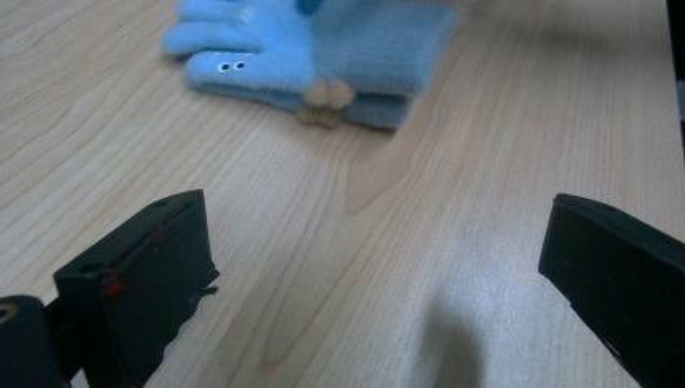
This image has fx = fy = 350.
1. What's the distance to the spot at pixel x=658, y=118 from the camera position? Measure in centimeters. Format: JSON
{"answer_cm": 17.7}
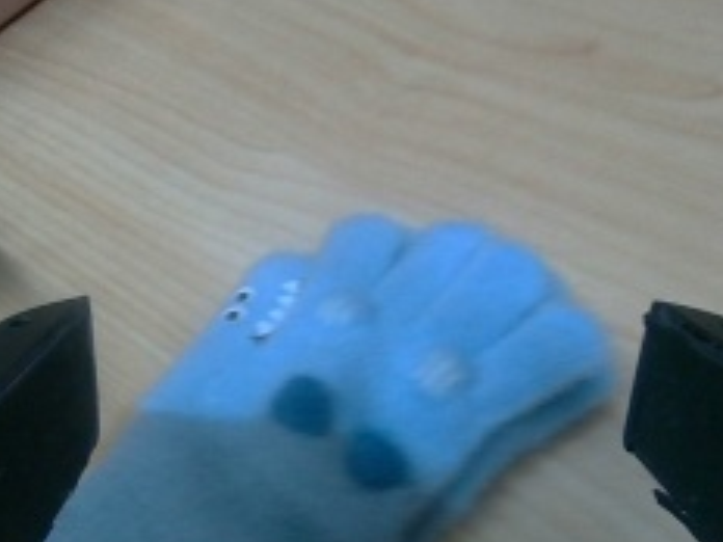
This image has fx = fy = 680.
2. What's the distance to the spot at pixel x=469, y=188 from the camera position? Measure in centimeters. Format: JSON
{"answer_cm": 21.1}
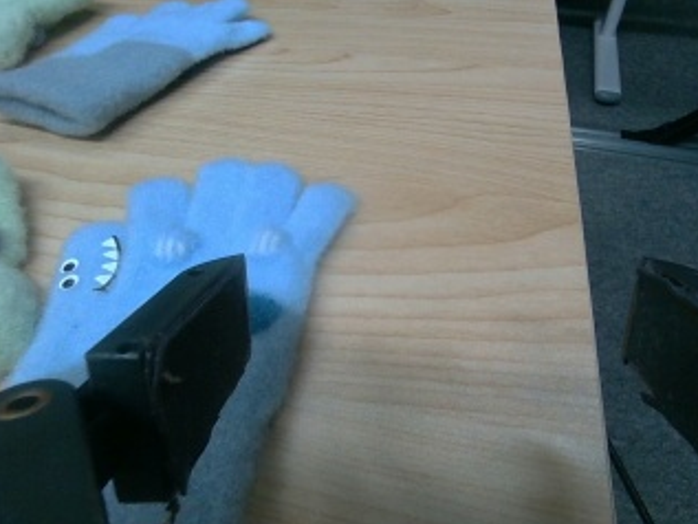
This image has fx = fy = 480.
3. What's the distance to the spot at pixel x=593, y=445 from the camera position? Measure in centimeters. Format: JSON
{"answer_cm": 11.3}
